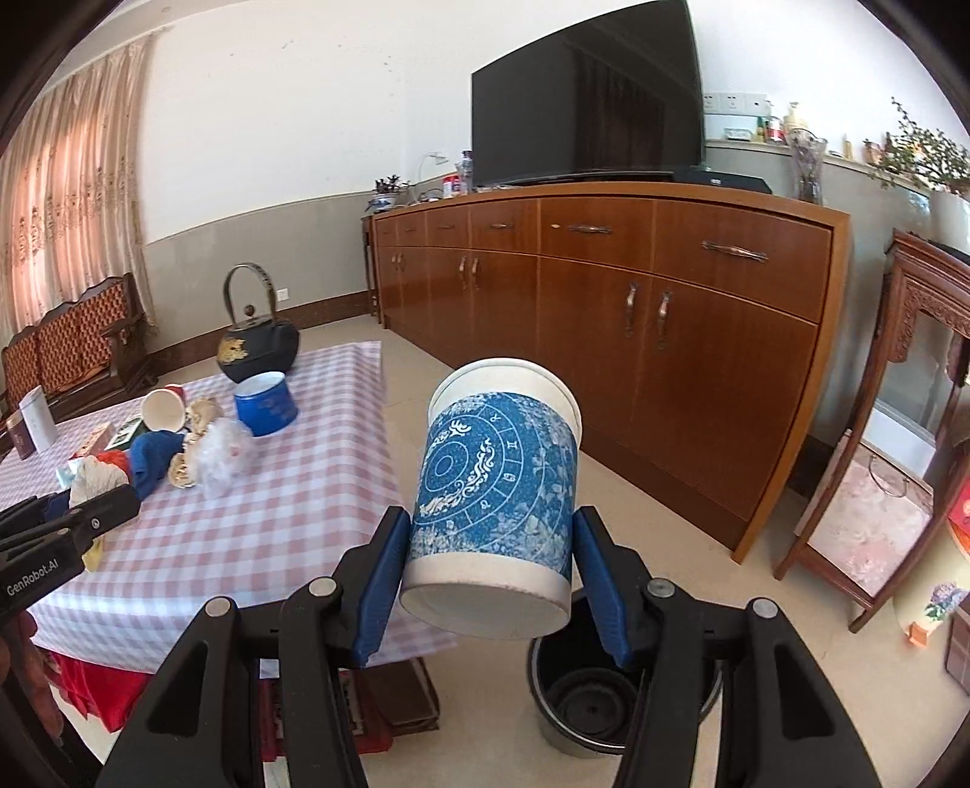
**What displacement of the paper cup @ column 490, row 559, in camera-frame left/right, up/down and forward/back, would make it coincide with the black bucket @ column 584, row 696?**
Right: 16.0cm, then down: 43.2cm, then forward: 39.3cm

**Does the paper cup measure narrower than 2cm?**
No

